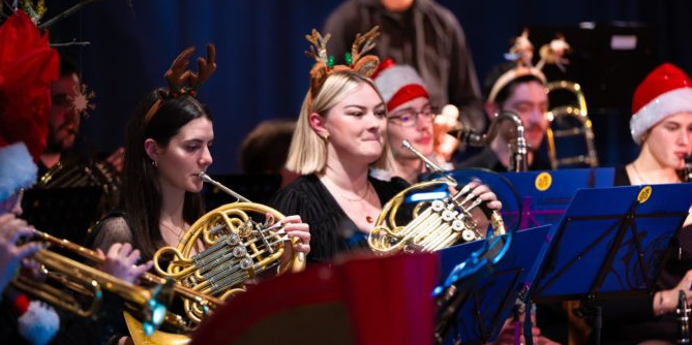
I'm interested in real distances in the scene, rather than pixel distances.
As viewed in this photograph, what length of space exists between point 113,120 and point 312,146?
346 centimetres

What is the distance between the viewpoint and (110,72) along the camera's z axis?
1208 centimetres

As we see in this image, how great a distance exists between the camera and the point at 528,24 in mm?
16159

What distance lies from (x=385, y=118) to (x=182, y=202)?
46.6 inches

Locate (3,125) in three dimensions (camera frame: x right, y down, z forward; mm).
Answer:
(-957, -132, 6235)

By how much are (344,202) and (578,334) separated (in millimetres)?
2074

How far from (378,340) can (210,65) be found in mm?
4045

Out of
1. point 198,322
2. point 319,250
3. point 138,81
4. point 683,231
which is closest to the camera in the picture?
point 198,322

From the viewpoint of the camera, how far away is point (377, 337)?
4.37 m

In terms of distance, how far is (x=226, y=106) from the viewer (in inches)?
541

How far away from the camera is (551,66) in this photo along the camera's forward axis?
605 inches

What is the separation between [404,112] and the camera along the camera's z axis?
1087 centimetres

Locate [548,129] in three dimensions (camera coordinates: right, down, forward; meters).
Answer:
(1.41, -0.30, 15.53)

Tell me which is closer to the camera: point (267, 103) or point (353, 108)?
point (353, 108)

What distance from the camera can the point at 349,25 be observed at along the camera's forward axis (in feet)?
48.5

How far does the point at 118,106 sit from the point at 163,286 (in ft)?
22.8

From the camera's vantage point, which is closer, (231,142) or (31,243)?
(31,243)

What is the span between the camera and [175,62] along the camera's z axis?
8115 millimetres

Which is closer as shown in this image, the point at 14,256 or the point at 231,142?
the point at 14,256

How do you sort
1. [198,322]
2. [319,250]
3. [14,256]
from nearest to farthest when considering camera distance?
[14,256] < [198,322] < [319,250]

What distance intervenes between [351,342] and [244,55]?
31.7 ft

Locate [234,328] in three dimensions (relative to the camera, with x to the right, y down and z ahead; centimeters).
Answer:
(-22, 31, 444)

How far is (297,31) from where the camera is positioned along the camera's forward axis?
47.4 feet
